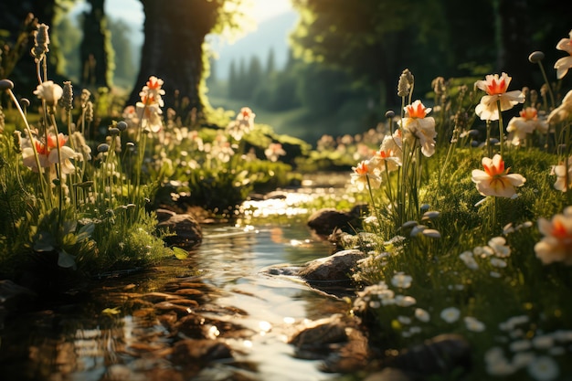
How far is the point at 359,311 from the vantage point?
3.93 meters

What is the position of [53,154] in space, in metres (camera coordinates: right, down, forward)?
(-1.93, -0.30, 4.56)

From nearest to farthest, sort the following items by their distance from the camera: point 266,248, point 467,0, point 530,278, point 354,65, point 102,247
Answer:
point 530,278, point 102,247, point 266,248, point 467,0, point 354,65

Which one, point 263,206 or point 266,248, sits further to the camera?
point 263,206

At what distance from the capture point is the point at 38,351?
11.0ft

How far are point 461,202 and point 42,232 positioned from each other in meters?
3.75

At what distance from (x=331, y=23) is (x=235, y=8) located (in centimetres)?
1439

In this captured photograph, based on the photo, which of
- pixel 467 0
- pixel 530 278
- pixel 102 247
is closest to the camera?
pixel 530 278

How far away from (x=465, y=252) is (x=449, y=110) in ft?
16.0

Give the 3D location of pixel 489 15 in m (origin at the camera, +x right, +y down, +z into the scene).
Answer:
(9.73, -8.40, 26.33)

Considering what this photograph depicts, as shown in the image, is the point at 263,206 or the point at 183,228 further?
the point at 263,206

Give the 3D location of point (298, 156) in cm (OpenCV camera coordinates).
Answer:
(50, -137, 2220)

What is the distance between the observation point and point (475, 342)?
3088mm

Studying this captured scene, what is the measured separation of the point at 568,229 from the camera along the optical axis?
295cm

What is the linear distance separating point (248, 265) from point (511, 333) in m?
3.30

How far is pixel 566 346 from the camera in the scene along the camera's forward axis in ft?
9.74

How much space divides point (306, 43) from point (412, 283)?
1531 inches

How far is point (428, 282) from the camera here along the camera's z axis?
12.7 ft

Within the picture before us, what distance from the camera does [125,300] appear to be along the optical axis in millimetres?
4449

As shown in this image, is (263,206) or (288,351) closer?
(288,351)

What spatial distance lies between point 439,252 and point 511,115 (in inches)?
346

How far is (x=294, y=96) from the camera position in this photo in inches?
3088

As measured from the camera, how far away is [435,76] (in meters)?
35.3
